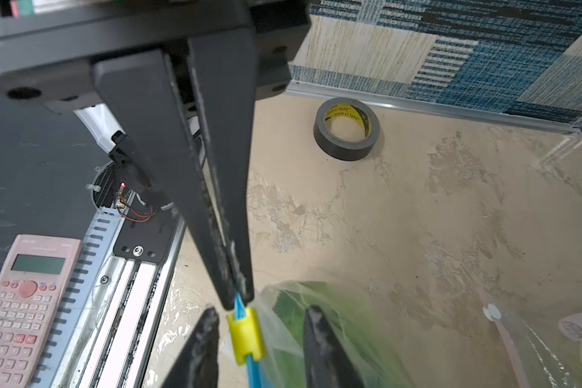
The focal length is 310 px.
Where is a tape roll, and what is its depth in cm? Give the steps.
Pixel: (349, 151)
Opposite edges: (315, 121), (378, 137)
Size in pixels = √((378 - 315)² + (137 - 121)²) = 65 px
Physical size ≈ 10.5 cm
Depth = focal length · physical size / size in pixels = 310 · 10.5 / 65 = 50.1 cm
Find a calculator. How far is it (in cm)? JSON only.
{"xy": [5, 350], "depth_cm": 33.7}
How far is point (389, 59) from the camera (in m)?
0.59
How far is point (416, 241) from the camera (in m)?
0.44
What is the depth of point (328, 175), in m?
0.49
